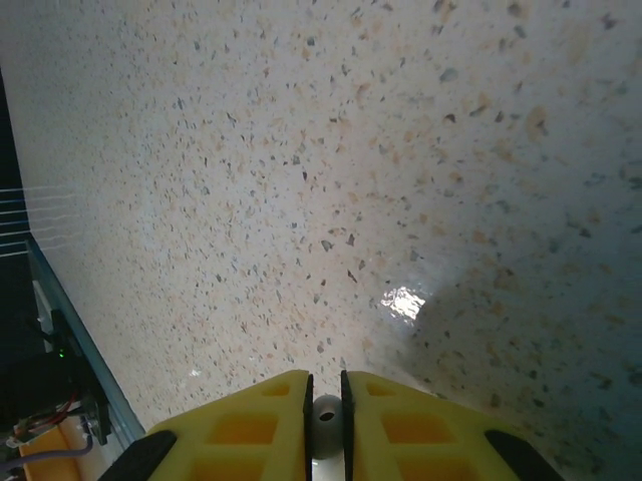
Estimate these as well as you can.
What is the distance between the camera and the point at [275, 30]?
roughly 11.2 cm
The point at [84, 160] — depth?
roughly 29.0 cm
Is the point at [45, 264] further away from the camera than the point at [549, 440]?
yes
